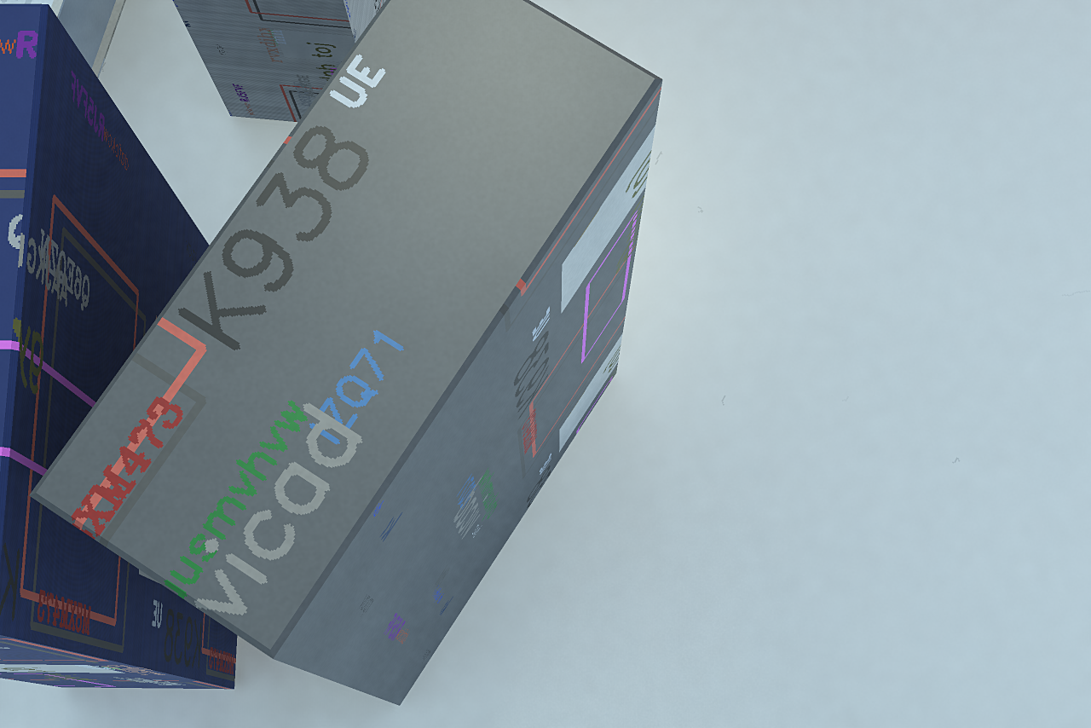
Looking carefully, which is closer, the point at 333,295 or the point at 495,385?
the point at 333,295

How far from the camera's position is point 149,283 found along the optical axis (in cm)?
29.7

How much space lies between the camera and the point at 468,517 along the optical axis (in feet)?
0.986

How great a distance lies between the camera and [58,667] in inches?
11.73

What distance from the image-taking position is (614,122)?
22.4 cm

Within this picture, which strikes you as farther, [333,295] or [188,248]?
[188,248]

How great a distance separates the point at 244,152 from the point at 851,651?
0.188 m

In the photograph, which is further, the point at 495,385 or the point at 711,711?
the point at 711,711

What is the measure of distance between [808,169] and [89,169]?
20.2cm

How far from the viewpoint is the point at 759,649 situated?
15.03 inches

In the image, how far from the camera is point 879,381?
1.300 ft

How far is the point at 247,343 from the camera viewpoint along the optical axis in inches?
8.54

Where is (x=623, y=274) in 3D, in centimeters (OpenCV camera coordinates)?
(1.4, -1.6, 30.5)

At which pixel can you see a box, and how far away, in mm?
(381,343), 217 mm

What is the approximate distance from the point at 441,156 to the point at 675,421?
182mm

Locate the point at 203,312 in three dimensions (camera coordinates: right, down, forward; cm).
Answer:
(-4.5, -0.7, 21.8)

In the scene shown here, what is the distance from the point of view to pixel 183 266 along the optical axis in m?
0.324

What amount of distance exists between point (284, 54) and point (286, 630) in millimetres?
193
